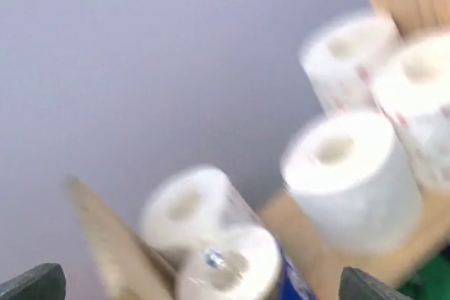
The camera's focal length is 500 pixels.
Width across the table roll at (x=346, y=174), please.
Measured across, the table roll at (x=346, y=174) comes to 106 millimeters.
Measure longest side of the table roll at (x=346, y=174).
Tip to tip, the table roll at (x=346, y=174) measures about 151 millimeters.
